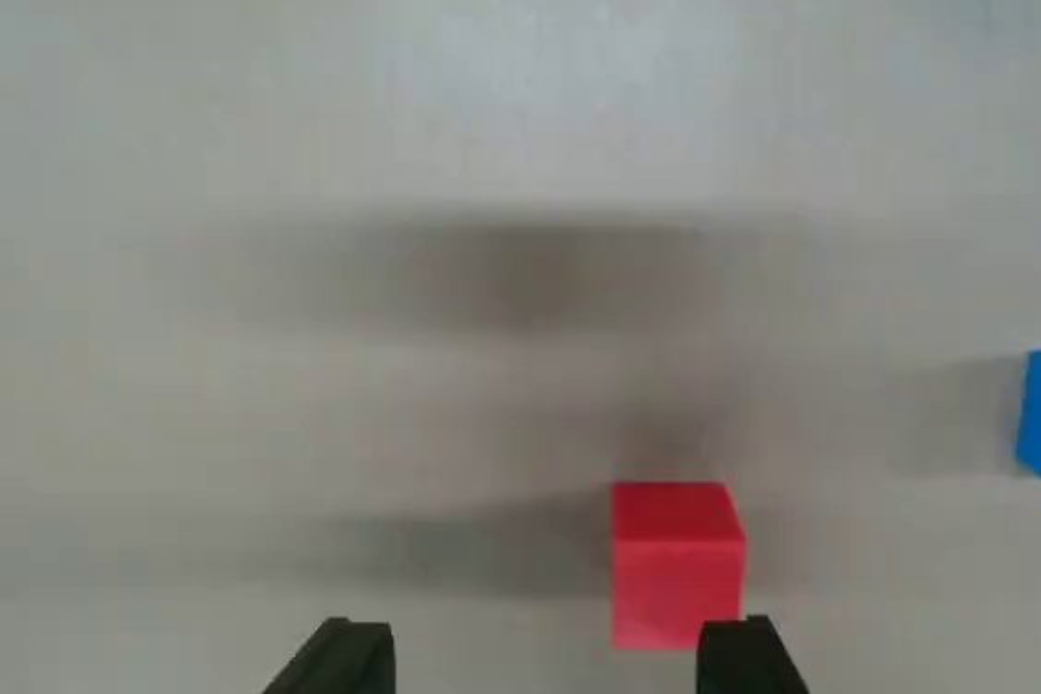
What gripper opening do I need for the red block at pixel (678, 573)?
=> 3.4 cm
